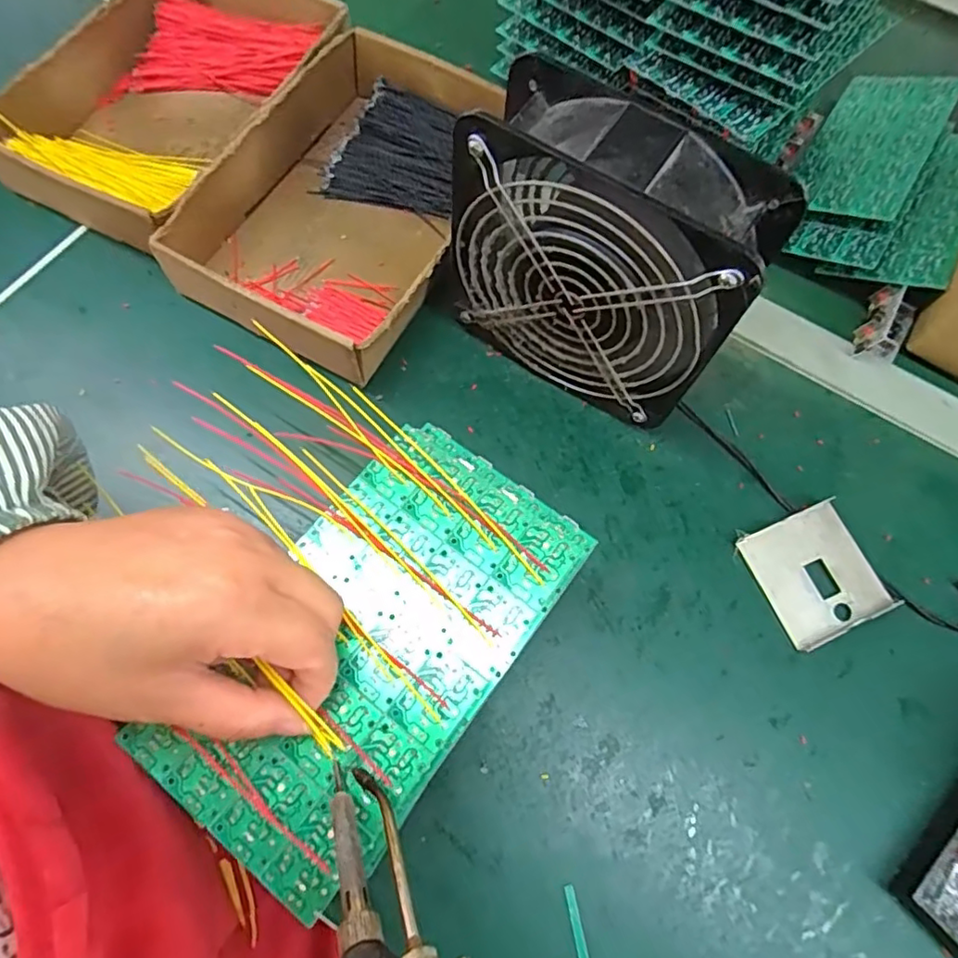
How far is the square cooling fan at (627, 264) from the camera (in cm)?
32.2
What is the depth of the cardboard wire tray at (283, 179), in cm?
39.3
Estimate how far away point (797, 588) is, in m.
0.34
